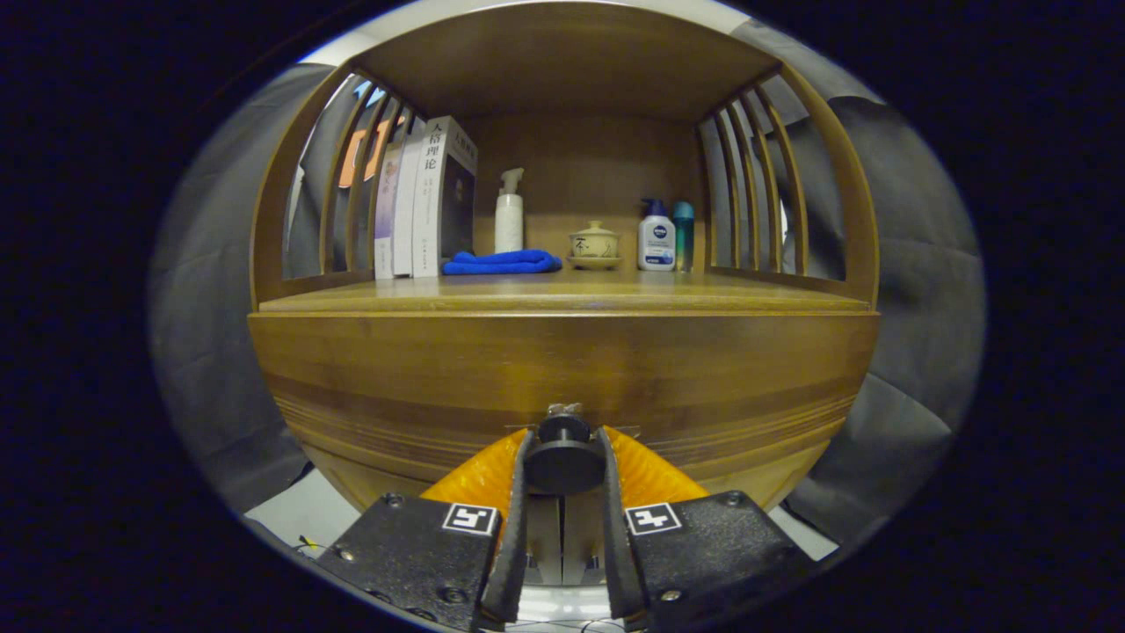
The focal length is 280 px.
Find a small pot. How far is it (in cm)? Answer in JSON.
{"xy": [595, 240], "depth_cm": 38.7}
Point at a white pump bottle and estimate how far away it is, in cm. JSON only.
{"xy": [510, 203], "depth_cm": 40.1}
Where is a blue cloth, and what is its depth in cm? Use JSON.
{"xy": [521, 260], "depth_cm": 33.2}
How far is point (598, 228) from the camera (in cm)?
40.8
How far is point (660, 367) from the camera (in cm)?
13.8
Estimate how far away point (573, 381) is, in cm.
13.8
